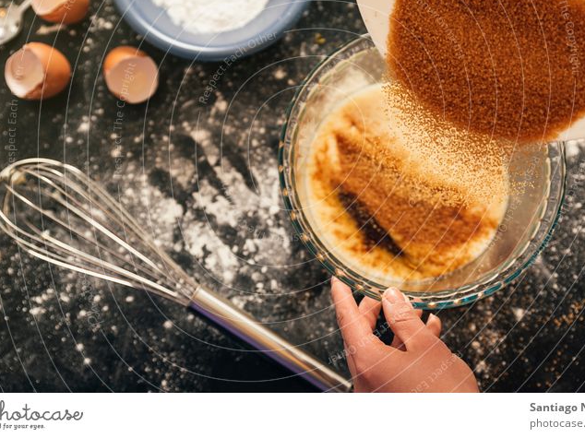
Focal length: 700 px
Prompt: The broken eggshell seen at column 37, row 72 less wide than 87 millimeters?
Response: Yes.

Prompt: The glass mixing bowl seen at column 456, row 283: how wide?
Response: 188 millimeters.

